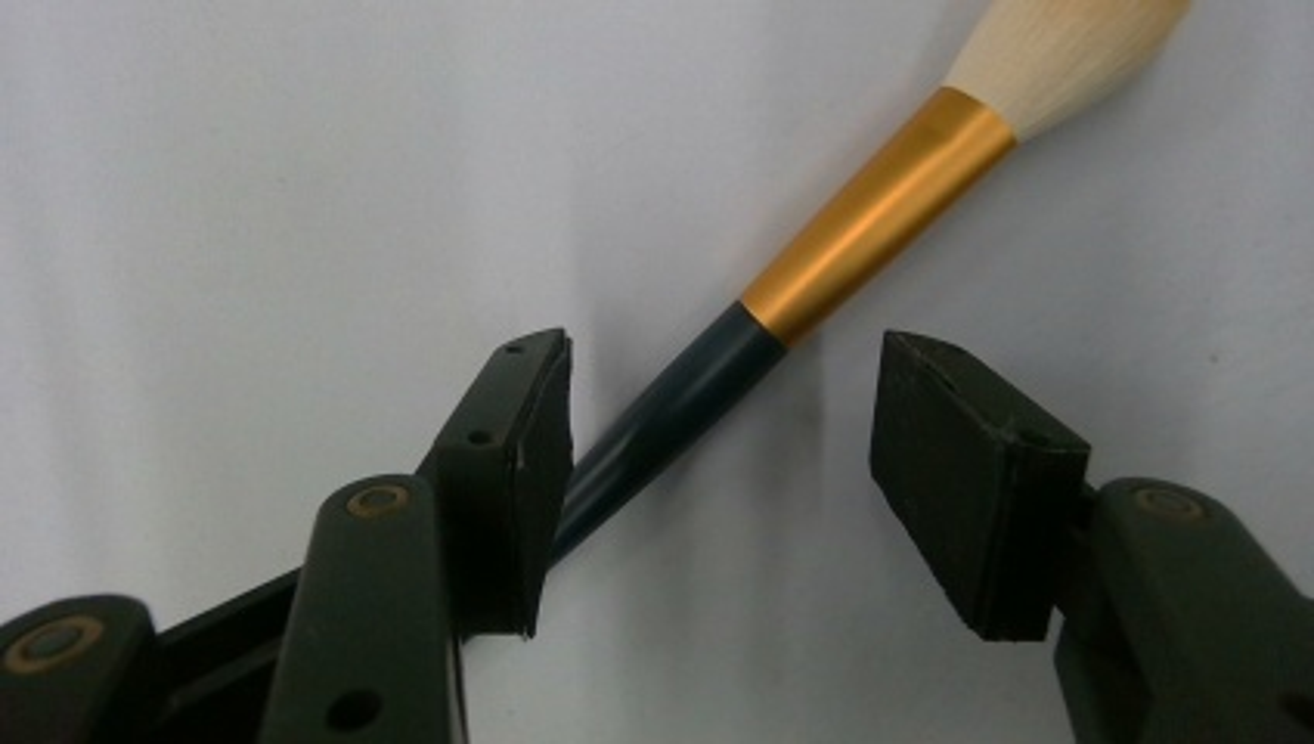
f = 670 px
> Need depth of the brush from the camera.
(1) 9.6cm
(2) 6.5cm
1
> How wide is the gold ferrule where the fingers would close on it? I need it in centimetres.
1.3cm
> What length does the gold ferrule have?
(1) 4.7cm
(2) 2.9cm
1
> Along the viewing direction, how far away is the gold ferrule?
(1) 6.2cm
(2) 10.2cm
2
